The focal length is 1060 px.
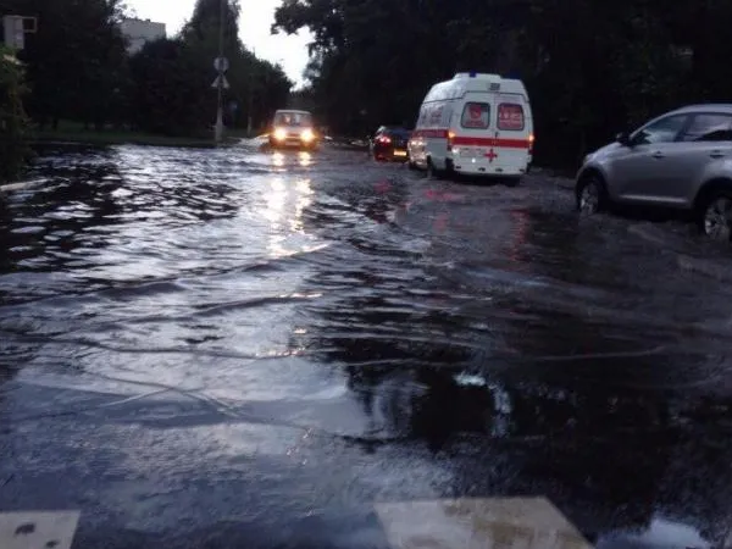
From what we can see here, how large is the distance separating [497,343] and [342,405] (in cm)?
194

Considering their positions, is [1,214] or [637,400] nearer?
[637,400]

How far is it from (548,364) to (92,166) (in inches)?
833

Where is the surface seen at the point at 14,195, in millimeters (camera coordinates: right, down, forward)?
(-5812, -1299, 17455)

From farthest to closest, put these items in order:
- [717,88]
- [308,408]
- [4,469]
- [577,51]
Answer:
[577,51] → [717,88] → [308,408] → [4,469]

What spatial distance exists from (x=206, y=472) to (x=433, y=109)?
21414 millimetres

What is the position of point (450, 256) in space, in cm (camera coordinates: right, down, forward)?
(91, -19, 1141)

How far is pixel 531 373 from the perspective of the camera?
255 inches

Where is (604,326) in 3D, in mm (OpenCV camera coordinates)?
(1807, 393, 8020)

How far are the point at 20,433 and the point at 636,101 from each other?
1056 inches

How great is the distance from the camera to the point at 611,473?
4.74 meters

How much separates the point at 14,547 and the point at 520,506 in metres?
1.94

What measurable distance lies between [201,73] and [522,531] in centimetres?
5544

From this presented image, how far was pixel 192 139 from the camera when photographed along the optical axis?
52793 mm

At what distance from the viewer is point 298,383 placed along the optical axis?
19.9ft

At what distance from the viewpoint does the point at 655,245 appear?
41.7 ft

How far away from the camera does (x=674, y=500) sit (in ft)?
14.5

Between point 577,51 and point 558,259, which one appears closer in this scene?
point 558,259

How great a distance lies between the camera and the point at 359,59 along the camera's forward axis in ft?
168

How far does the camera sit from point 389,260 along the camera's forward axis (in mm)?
11133

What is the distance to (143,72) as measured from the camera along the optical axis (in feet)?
186

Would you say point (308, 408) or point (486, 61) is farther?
point (486, 61)

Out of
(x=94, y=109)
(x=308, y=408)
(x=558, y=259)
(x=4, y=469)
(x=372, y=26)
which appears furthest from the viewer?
(x=94, y=109)
